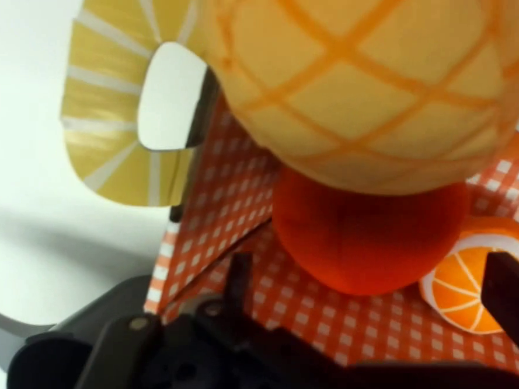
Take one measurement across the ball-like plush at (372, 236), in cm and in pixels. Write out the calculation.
Real span ≈ 7.1 cm
Edge pixels: (275, 229), (454, 243)
Span in pixels = √((454 - 275)² + (243 - 229)²) = 180 px
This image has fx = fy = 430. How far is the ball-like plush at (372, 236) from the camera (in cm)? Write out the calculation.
Distance = focal length · real span / span in pixels = 430 · 7.1 / 180 = 17.0 cm
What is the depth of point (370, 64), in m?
0.074
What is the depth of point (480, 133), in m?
0.087
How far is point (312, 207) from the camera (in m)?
0.161
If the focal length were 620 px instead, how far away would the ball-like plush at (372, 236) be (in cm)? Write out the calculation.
Distance = focal length · real span / span in pixels = 620 · 7.1 / 180 = 24.5 cm
